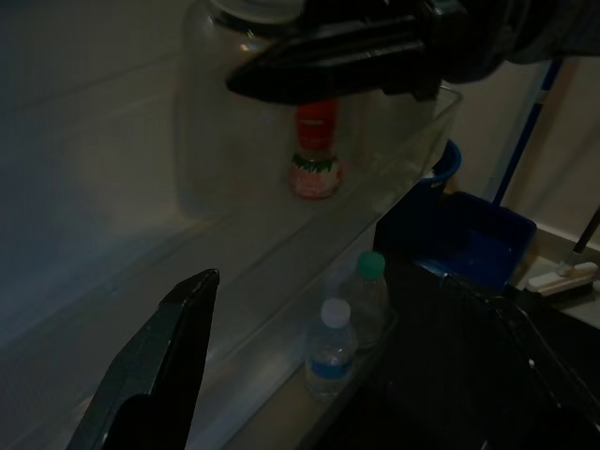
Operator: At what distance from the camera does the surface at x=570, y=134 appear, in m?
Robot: The depth is 0.829 m.
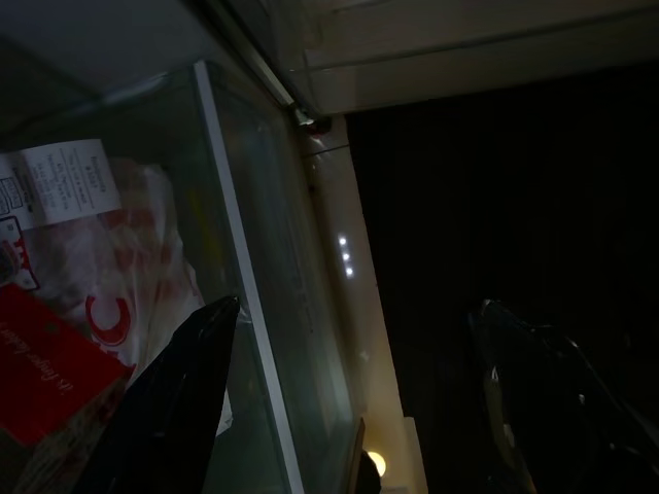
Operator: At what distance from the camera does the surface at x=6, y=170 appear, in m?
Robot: The depth is 0.204 m.
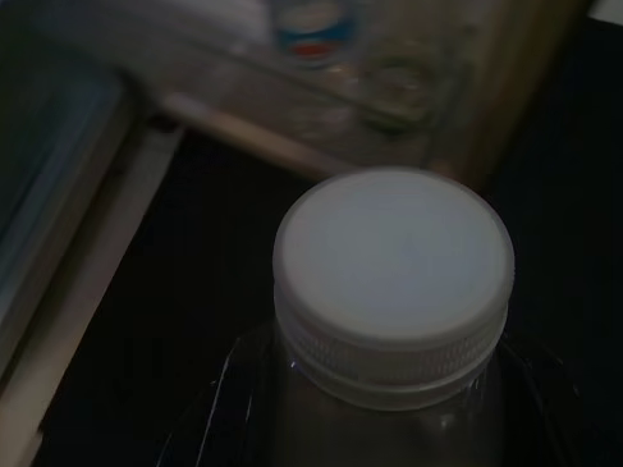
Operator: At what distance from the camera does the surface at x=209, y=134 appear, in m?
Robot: The depth is 0.444 m.
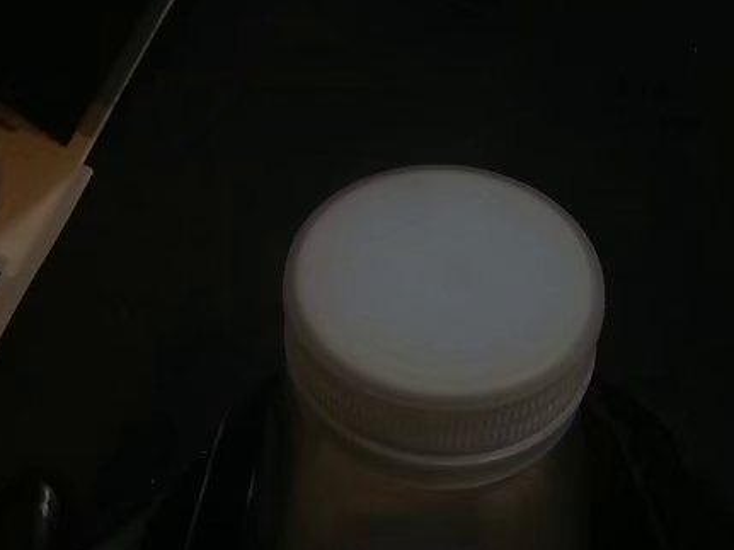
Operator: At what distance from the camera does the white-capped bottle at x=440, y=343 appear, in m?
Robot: The depth is 0.068 m.
